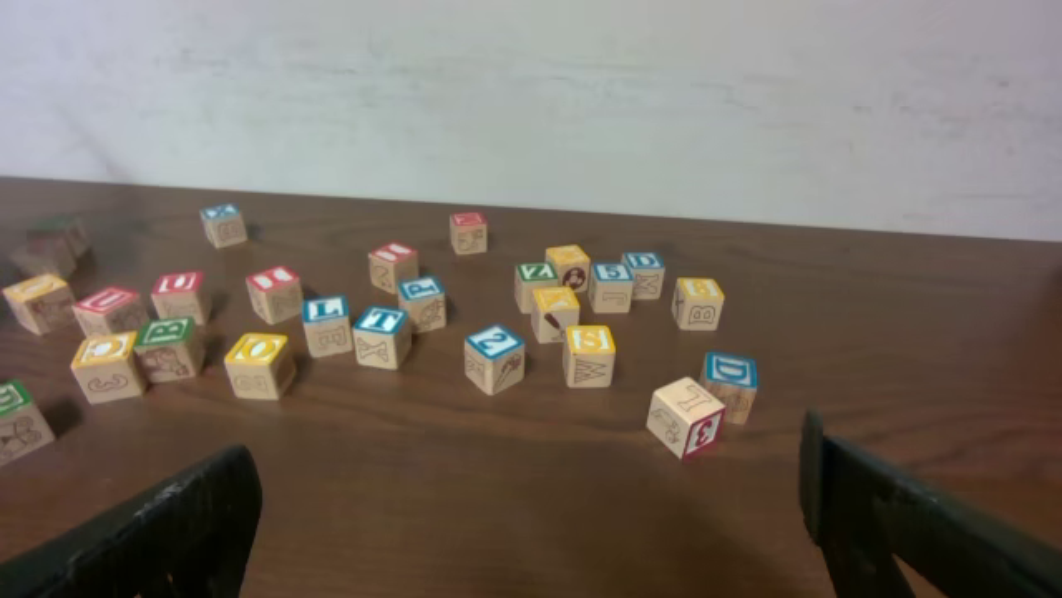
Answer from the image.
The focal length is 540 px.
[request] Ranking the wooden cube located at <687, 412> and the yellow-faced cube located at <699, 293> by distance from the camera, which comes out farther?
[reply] The yellow-faced cube.
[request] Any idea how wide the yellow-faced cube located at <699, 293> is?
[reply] 3.7 cm.
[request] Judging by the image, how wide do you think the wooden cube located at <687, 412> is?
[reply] 4.6 cm.
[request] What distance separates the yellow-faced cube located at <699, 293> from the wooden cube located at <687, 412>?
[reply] 13.1 cm.
